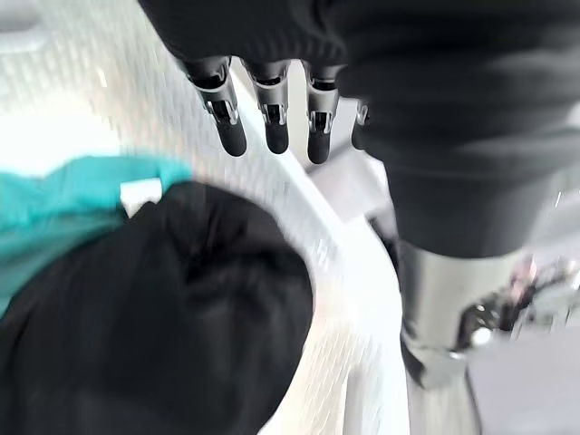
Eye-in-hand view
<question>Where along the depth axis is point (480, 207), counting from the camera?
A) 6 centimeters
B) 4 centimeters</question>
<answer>A</answer>
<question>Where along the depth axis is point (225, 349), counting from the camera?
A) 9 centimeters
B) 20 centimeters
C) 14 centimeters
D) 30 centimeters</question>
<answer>C</answer>
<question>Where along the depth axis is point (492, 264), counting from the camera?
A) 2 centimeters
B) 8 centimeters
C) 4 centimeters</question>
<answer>B</answer>
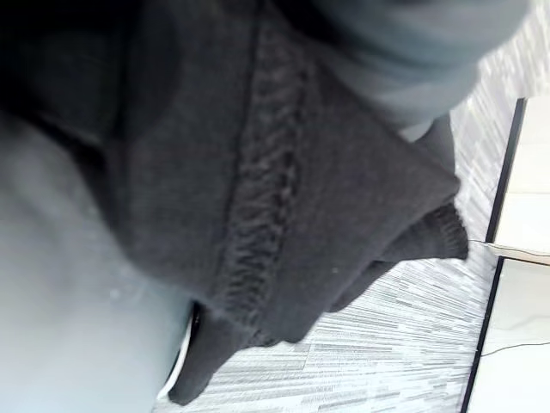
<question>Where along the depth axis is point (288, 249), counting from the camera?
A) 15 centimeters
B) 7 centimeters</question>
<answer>B</answer>
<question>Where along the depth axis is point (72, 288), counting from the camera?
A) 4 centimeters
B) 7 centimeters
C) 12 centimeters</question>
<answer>B</answer>
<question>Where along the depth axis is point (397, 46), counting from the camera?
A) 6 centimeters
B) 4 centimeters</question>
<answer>A</answer>
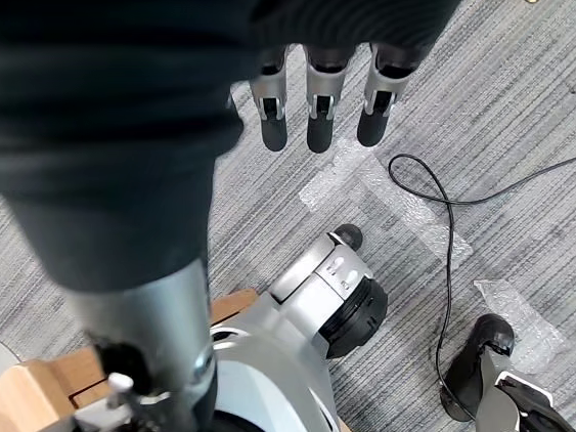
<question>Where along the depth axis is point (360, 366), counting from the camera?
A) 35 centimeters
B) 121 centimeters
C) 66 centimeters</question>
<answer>C</answer>
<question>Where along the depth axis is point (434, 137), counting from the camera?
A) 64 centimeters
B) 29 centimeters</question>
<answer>A</answer>
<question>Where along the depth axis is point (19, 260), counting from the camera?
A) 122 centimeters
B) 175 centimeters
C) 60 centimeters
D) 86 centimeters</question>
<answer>D</answer>
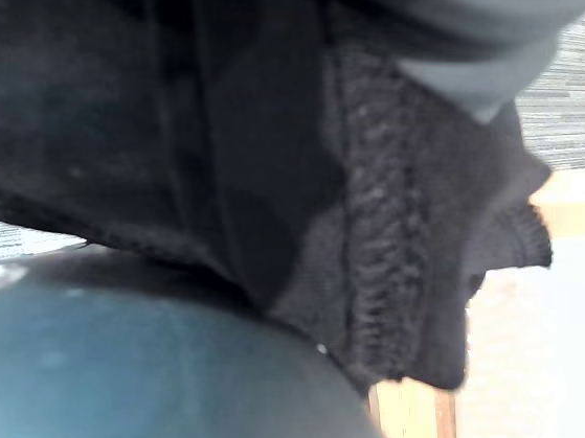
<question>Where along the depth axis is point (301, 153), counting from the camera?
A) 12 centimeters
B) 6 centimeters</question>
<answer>B</answer>
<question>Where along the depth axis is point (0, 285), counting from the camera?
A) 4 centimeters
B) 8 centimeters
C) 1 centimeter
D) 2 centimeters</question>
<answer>B</answer>
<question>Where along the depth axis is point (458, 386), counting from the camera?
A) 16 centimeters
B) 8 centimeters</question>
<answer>B</answer>
